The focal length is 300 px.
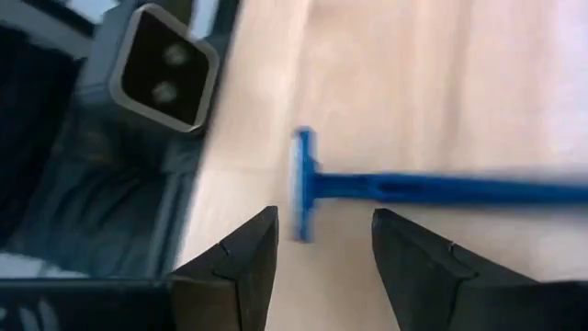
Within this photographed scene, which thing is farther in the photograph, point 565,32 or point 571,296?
point 565,32

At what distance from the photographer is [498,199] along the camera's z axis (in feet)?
0.295

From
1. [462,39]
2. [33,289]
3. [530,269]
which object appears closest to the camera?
[33,289]

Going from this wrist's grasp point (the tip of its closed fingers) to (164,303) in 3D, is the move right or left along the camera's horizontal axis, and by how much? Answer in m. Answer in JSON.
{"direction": "left", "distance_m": 0.026}

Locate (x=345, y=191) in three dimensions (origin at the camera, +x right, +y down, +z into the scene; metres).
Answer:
(0.019, 0.009, 0.110)

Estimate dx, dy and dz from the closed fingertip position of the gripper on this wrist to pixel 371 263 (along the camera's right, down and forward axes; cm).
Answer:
(1.6, 1.6, -0.5)

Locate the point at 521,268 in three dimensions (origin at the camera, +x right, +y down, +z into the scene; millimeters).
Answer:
(66, 30, 86)

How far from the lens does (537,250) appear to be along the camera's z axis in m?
0.086

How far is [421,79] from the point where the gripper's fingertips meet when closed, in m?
0.062

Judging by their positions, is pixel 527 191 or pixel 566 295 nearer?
pixel 566 295

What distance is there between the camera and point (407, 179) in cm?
10.0

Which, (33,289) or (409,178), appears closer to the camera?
(33,289)

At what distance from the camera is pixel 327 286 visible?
108mm

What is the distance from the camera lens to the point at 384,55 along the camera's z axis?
11.8cm

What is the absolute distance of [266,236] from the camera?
0.269 ft

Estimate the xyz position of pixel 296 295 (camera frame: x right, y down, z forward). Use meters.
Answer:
(0.000, 0.049, 0.112)

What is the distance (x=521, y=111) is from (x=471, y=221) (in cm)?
3.8

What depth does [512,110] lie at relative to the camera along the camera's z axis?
0.310 ft

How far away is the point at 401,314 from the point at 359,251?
2.7cm

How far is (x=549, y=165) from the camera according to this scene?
87 millimetres

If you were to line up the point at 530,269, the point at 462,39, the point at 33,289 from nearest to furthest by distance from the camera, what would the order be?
the point at 33,289 → the point at 530,269 → the point at 462,39

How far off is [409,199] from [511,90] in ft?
0.158

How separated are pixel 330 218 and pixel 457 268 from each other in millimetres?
56

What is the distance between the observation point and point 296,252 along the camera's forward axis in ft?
0.383

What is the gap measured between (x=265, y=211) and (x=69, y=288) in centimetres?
6.7

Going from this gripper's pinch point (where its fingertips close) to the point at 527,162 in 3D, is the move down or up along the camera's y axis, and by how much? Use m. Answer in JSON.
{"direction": "up", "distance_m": 0.020}

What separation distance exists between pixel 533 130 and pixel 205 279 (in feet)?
0.337
